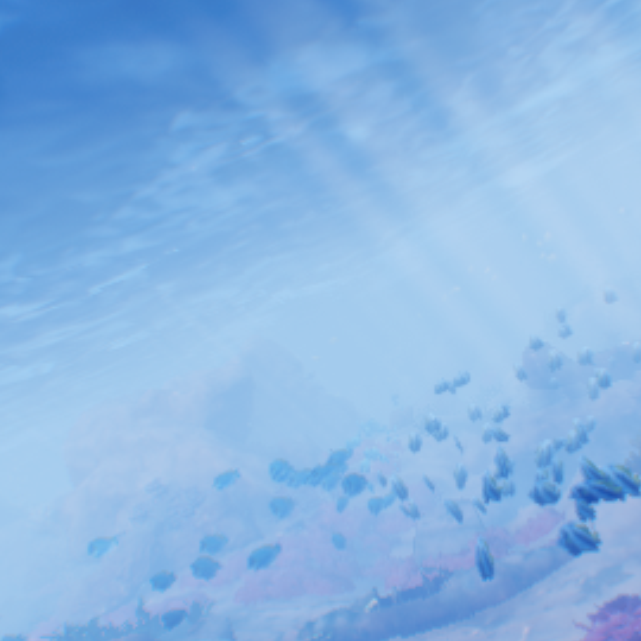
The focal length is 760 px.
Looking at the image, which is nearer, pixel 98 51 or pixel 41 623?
pixel 98 51

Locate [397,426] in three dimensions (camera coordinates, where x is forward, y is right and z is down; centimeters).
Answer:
(3951, 428, 565)

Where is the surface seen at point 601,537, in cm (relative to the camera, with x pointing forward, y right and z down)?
(1551, 615, 474)

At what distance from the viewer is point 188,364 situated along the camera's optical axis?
69499 millimetres

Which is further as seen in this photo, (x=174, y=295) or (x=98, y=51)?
(x=174, y=295)

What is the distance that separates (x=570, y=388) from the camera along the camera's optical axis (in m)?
30.7

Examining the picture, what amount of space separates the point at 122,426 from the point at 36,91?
23343 mm

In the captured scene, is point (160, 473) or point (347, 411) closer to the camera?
point (160, 473)

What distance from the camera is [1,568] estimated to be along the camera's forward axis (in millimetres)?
45480

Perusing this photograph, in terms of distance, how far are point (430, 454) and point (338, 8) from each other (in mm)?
20966

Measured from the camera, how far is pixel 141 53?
15271 mm

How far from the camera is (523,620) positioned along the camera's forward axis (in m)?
13.8

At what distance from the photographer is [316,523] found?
26378mm

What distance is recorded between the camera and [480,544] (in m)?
10.6

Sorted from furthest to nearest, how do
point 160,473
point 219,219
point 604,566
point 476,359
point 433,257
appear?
point 433,257, point 476,359, point 160,473, point 219,219, point 604,566

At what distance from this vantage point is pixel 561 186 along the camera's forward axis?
222 feet

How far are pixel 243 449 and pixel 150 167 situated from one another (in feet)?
51.2

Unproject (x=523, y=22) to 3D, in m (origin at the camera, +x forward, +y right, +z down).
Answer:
(22.33, 6.15, -8.77)

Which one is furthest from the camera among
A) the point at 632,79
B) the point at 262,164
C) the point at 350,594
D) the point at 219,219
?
the point at 632,79

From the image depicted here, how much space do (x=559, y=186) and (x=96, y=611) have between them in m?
54.1

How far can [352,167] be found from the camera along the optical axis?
29683 mm

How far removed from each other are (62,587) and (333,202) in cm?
2203

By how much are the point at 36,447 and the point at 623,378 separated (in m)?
64.1
